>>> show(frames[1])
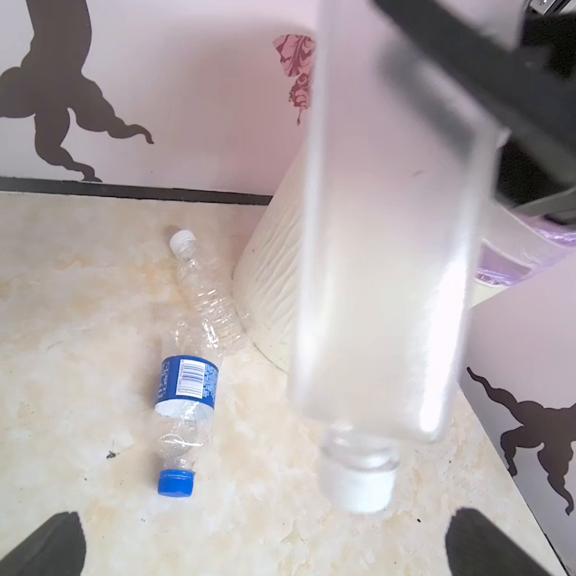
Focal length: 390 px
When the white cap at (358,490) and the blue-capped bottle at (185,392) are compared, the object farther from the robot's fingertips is the blue-capped bottle.
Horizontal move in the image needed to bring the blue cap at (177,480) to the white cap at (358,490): right.
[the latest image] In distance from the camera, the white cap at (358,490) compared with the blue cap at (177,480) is closer.
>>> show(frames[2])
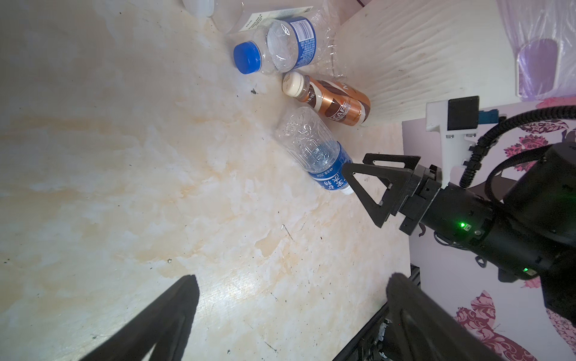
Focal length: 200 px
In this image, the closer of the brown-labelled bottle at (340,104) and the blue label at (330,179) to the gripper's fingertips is the blue label.
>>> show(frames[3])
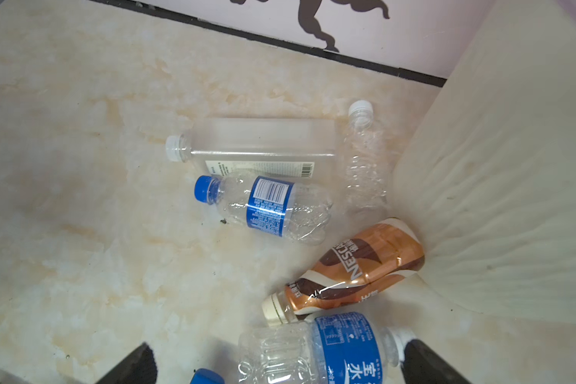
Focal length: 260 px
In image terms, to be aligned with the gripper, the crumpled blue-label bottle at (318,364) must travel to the left.
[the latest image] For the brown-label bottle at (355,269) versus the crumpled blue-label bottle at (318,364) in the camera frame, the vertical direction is up.
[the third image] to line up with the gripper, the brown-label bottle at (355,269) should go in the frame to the left.
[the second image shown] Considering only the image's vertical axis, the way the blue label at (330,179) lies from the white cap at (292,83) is down.
